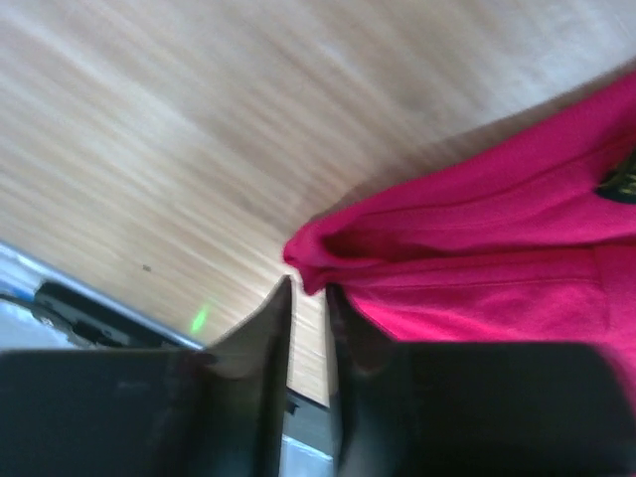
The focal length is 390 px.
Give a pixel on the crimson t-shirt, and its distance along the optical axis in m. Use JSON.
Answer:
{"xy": [477, 248], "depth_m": 0.125}

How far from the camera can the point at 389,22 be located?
3.18 inches

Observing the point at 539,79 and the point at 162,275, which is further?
the point at 162,275

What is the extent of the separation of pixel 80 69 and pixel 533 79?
0.119m

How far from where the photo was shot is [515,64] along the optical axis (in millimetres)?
80

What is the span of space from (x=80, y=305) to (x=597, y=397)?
0.939 ft

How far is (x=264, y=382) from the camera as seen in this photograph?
6.2cm

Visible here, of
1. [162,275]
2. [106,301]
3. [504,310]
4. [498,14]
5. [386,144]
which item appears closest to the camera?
[498,14]

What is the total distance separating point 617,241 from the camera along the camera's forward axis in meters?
0.110

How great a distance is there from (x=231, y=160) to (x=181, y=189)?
2.9 centimetres

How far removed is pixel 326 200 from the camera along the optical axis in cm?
12.6

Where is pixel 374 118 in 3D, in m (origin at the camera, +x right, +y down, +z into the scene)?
(0.014, -0.031, 0.099)

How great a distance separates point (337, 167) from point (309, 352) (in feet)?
0.454

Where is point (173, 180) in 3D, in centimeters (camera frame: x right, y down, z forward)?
(-5.2, -2.2, 13.9)

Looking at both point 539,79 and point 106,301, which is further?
point 106,301

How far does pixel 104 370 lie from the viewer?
0.108 ft

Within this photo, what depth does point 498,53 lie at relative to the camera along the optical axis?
80 mm

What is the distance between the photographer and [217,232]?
156mm
